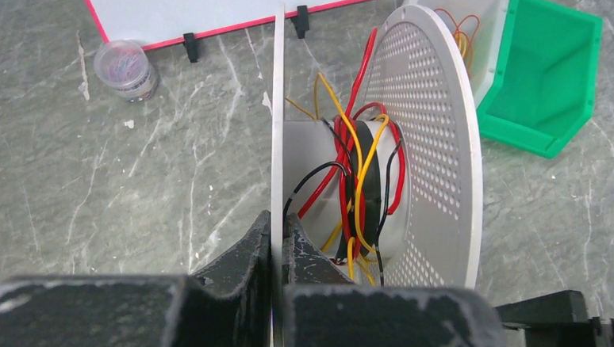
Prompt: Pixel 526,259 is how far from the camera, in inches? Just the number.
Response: 17.3

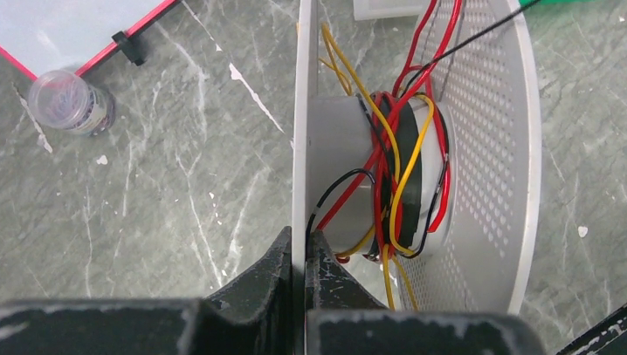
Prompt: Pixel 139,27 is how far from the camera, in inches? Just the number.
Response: 16.4

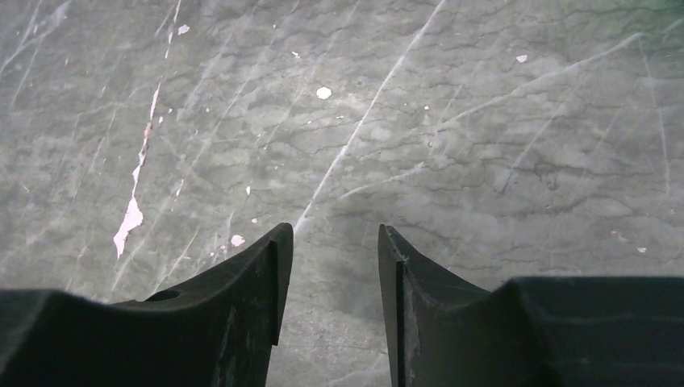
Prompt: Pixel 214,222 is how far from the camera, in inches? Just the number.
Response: 8.0

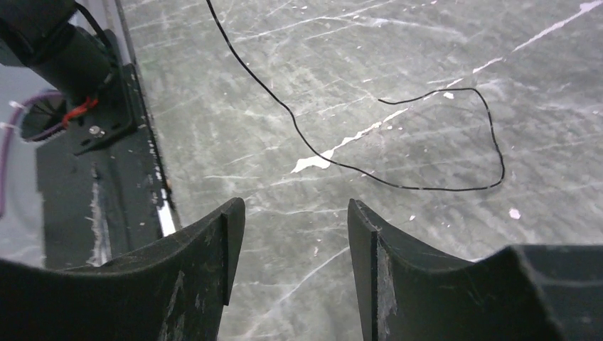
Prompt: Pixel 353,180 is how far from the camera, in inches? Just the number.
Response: 9.8

